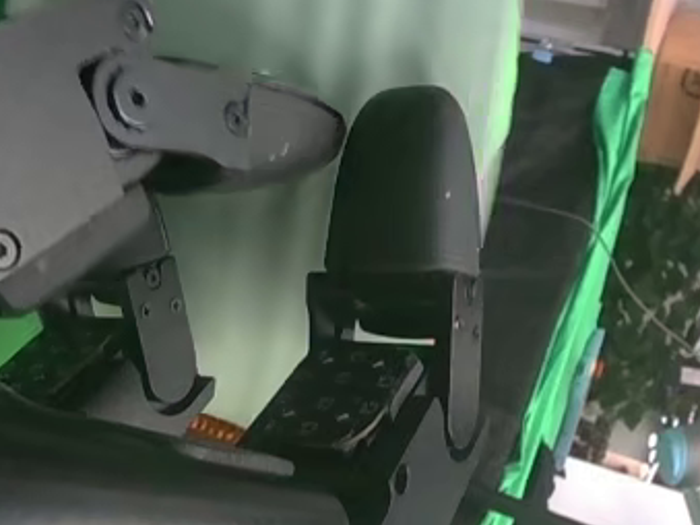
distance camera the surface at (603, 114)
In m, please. 1.258 m
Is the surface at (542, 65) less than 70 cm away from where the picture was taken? No
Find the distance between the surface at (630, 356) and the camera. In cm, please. 420.6 cm
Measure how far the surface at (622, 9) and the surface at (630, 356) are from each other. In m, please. 2.445 m
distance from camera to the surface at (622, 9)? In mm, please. 2204 mm
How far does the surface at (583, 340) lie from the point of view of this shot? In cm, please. 157.2 cm
